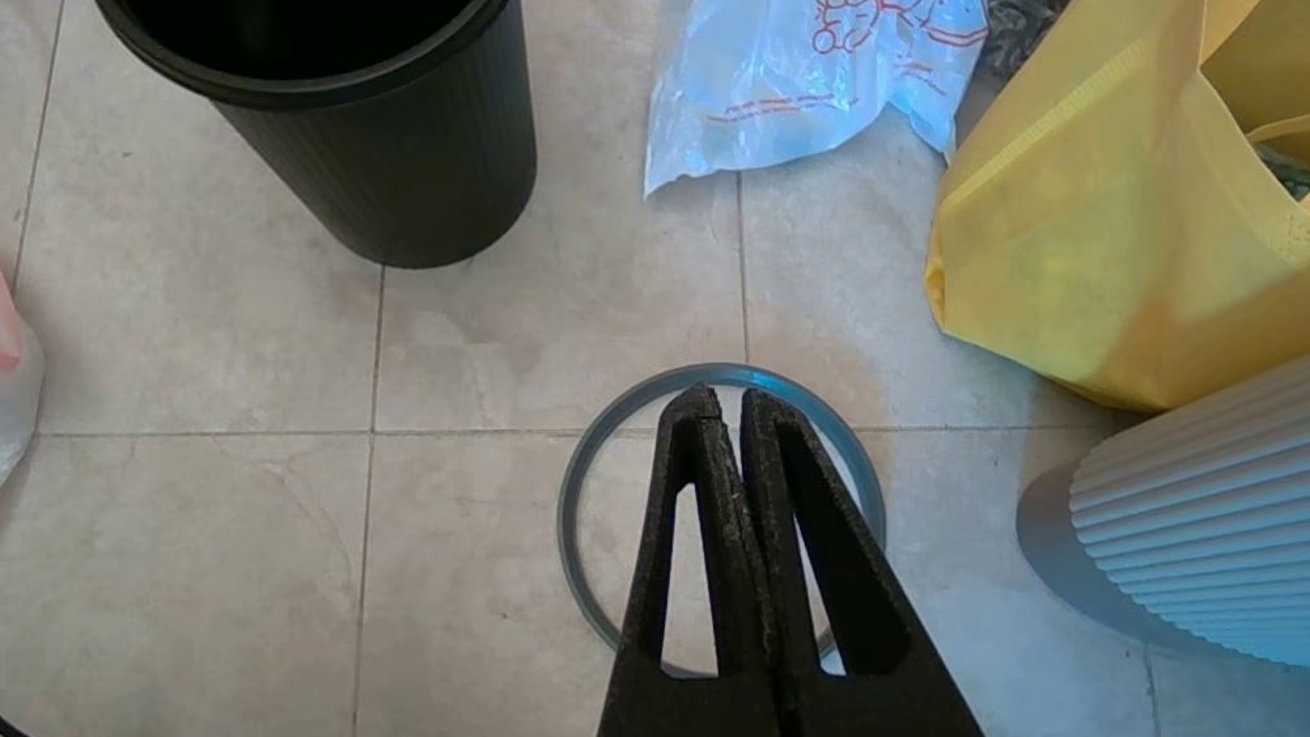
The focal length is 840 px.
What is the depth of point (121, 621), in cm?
63.7
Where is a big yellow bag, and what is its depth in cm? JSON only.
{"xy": [1085, 236], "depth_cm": 54.8}
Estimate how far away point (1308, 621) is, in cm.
44.0
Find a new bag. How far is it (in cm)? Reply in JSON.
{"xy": [797, 66], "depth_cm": 66.7}
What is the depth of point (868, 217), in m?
0.731
